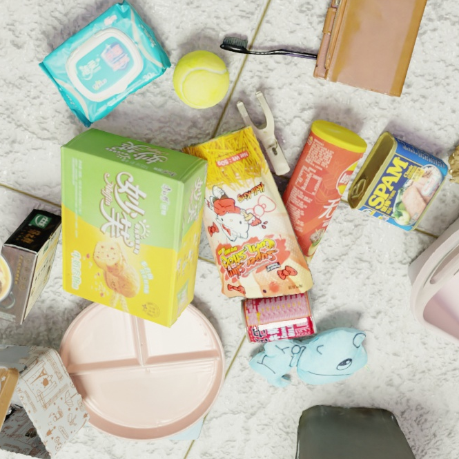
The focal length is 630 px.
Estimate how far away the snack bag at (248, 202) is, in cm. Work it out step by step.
Edges: (217, 137), (271, 296)
Real size across the line of sight ≈ 20.4 cm
Size in pixels = √((271 − 217)² + (296 − 137)²) = 168 px
Distance = focal length × real size / size in pixels = 630 × 20.4 / 168 = 76.5 cm
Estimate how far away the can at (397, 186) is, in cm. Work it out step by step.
Edges: (415, 146), (378, 218)
Real size across the line of sight ≈ 10.0 cm
Size in pixels = √((415 − 378)² + (218 − 146)²) = 81 px
Distance = focal length × real size / size in pixels = 630 × 10.0 / 81 = 77.8 cm
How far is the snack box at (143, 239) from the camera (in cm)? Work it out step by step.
Edges: (135, 139), (135, 316)
Real size across the line of sight ≈ 21.3 cm
Size in pixels = 316 − 139 = 177 px
Distance = focal length × real size / size in pixels = 630 × 21.3 / 177 = 75.8 cm
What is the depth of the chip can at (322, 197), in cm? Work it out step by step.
Edges: (358, 134), (301, 250)
Real size across the line of sight ≈ 16.1 cm
Size in pixels = √((358 − 301)² + (250 − 134)²) = 129 px
Distance = focal length × real size / size in pixels = 630 × 16.1 / 129 = 78.6 cm
